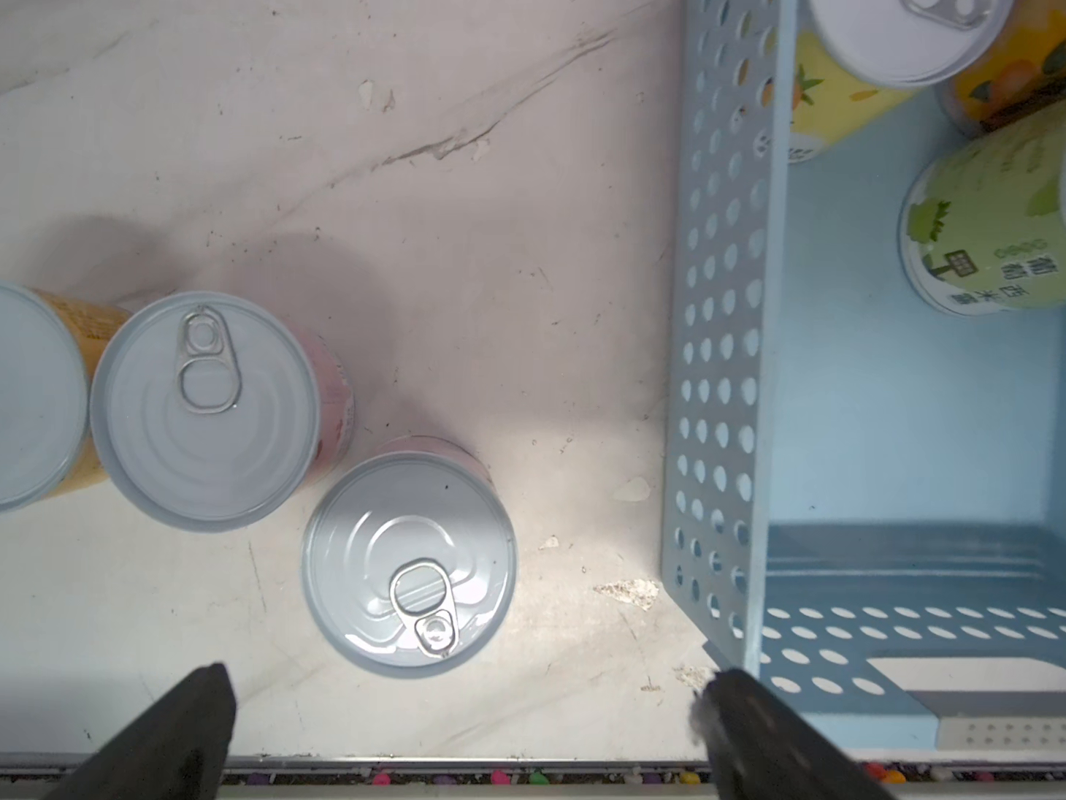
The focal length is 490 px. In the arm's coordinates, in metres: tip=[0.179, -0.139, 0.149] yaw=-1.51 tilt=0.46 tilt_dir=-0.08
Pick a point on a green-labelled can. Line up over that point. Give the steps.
Green-labelled can: pixel (1043, 218)
Spot straight below the gripper: (460, 569)
Gap right in the picture ≈ 0.217 m
Gap up in the picture ≈ 0.118 m
Picture right, in the arm's axes = (cos(yaw), sin(yaw)) = (cos(-1.51), sin(-1.51)) = (0.061, -0.998)
Picture up, in the arm's axes = (-sin(yaw), cos(yaw)) = (0.998, 0.061)
Move = gap right × picture right + gap up × picture up = 0.217 × (0.061, -0.998) + 0.118 × (0.998, 0.061) = (0.131, -0.209) m
Goal = tip + move = (0.179, -0.139) + (0.131, -0.209) = (0.310, -0.348) m
Distance to move = √(0.131² + (-0.209)²) = 0.247 m
Already lined up (within 0.02 m)? 0.247 ≥ 0.02, so no
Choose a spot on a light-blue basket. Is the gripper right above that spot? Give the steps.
Light-blue basket: pixel (921, 468)
Spot straight below the gripper: (460, 569)
Gap right in the picture ≈ 0.227 m
Gap up in the picture ≈ 0.025 m
Picture right, in the arm's axes = (cos(yaw), sin(yaw)) = (cos(-1.51), sin(-1.51)) = (0.061, -0.998)
Picture up, in the arm's axes = (-sin(yaw), cos(yaw)) = (0.998, 0.061)
Move = gap right × picture right + gap up × picture up = 0.227 × (0.061, -0.998) + 0.025 × (0.998, 0.061) = (0.039, -0.225) m
Goal = tip + move = (0.179, -0.139) + (0.039, -0.225) = (0.218, -0.364) m
Distance to move = √(0.039² + (-0.225)²) = 0.228 m
Lined up (within 0.02 m)? 0.228 ≥ 0.02, so no
